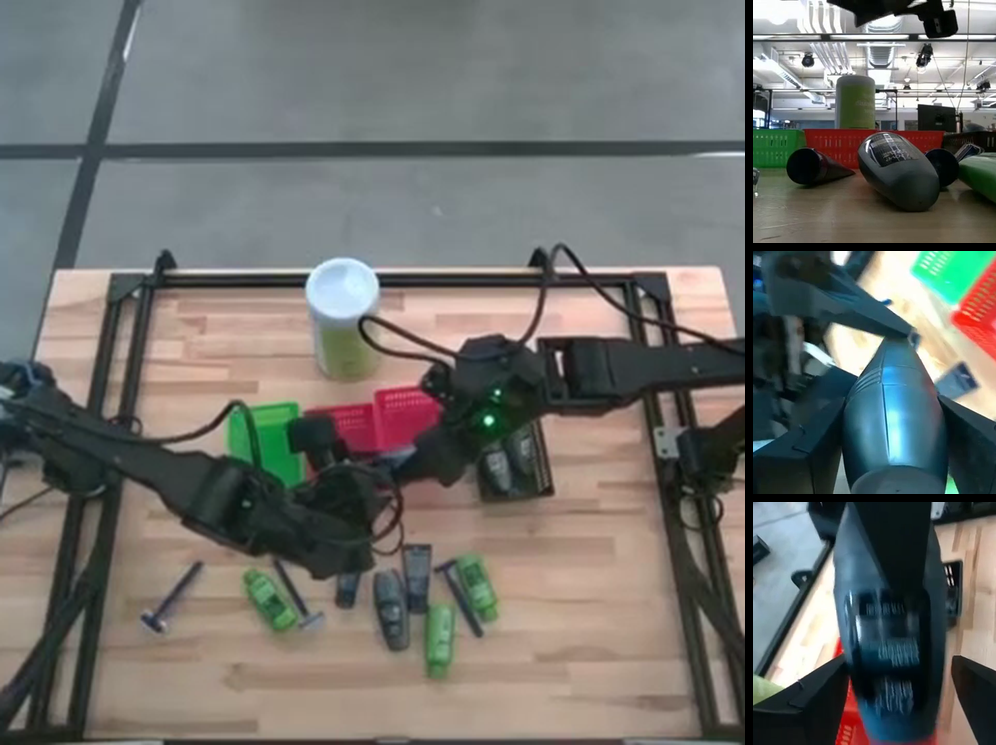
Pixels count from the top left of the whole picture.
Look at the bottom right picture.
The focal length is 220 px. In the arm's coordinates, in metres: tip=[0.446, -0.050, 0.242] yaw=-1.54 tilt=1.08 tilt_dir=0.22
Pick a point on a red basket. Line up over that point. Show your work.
Red basket: pixel (849, 721)
Going straight down, the gripper lands at: (901, 663)
Error right in the image ≈ -0.138 m
Error up in the image ≈ 0.044 m, after correcting for the viewing angle (in raw pixels, the point is below the landing spot)
Image right, in the arm's axes = (cos(yaw), sin(yaw)) = (cos(-1.54), sin(-1.54)) = (0.031, -1.000)
Image up, in the arm's axes = (-sin(yaw), cos(yaw)) = (1.000, 0.031)
Move = error right × image right + error up × image up = -0.138 × (0.031, -1.000) + 0.044 × (1.000, 0.031) = (0.040, 0.139) m
New position = tip + move = (0.446, -0.050) + (0.040, 0.139) = (0.486, 0.089) m
Distance to move = √(0.040² + 0.139²) = 0.145 m
Lined up before the move (within 0.02 m)? 0.145 ≥ 0.02, so no
